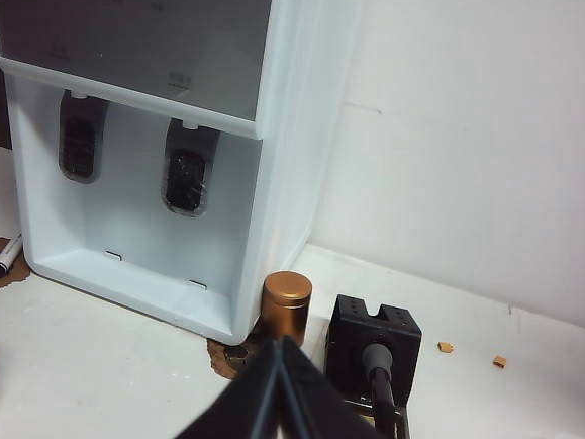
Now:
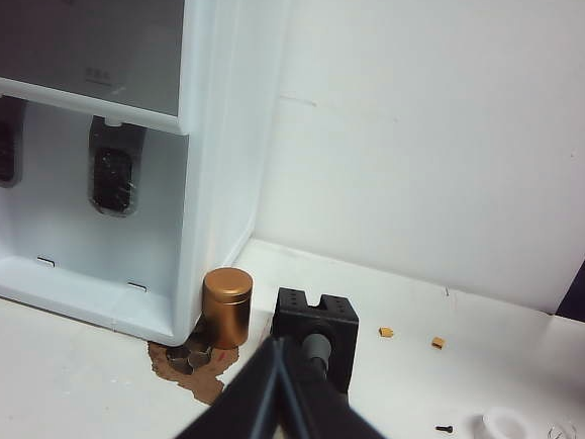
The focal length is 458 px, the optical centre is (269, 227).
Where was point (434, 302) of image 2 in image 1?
[497, 320]
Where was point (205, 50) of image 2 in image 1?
[285, 56]
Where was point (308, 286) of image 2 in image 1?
[365, 295]
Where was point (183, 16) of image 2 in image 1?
[267, 24]
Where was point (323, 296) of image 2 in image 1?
[383, 306]
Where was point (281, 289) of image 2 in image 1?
[340, 296]
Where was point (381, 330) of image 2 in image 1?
[440, 344]
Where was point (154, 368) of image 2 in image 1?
[212, 365]
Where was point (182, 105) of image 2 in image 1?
[259, 111]
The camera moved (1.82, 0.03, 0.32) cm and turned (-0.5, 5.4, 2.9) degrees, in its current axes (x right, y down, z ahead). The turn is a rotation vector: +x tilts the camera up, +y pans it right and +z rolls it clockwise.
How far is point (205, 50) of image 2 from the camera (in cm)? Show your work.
In image 1: (285, 56)
Lens distortion: small
Without the rotation = (285, 56) rotated by (0.5, -5.4, -2.9) degrees = (233, 52)
Disparity in x = 233 - 205 = 28 px
Pixels from centre = 233 - 269 = -36 px
Depth = (focal length · move right - pixels from centre · move ahead) / disparity = (458 · 1.82 - (-36) · 0.32) / 28 = (833.56 - (-11.52)) / 28 = 845.08 / 28 = 30.2 cm
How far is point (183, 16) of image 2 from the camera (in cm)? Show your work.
In image 1: (267, 24)
Lens distortion: small
Without the rotation = (267, 24) rotated by (0.5, -5.4, -2.9) degrees = (213, 19)
Disparity in x = 213 - 183 = 30 px
Pixels from centre = 213 - 269 = -56 px
Depth = (focal length · move right - pixels from centre · move ahead) / disparity = (458 · 1.82 - (-56) · 0.32) / 30 = (833.56 - (-17.92)) / 30 = 851.48 / 30 = 28.4 cm
